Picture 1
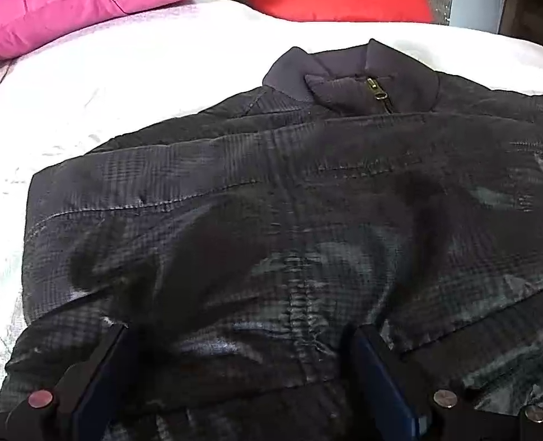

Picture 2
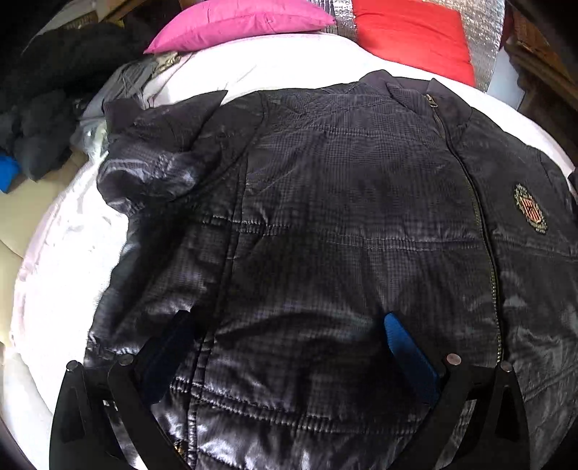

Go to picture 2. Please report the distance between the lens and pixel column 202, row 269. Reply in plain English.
Close to 11.9 centimetres.
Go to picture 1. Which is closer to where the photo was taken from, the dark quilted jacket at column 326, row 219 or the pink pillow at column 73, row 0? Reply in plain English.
Closer: the dark quilted jacket
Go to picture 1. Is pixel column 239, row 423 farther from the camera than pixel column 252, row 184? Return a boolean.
False
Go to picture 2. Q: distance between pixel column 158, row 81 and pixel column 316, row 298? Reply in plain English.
52.7 centimetres
